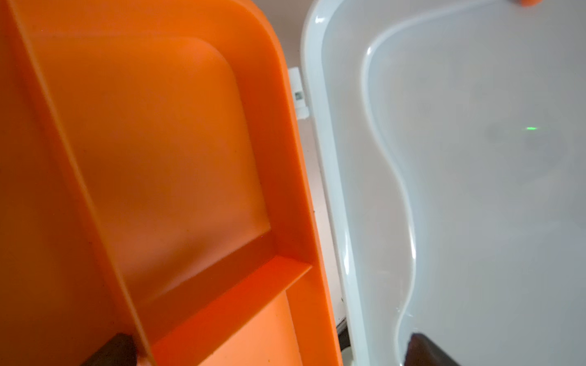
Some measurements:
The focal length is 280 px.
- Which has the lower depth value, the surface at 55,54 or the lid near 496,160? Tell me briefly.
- Looks like the surface at 55,54.
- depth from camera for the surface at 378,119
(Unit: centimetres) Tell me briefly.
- Close to 13.9 cm.
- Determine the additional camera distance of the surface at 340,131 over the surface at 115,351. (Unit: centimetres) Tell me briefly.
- I'd say 6.3 cm.
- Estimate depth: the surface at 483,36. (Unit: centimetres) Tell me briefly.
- Its depth is about 11.5 cm.
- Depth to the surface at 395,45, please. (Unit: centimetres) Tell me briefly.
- I'd say 13.0 cm.
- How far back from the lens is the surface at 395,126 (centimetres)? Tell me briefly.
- Estimated at 13.9 cm.
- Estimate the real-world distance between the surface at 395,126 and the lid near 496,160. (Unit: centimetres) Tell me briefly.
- roughly 4.3 cm
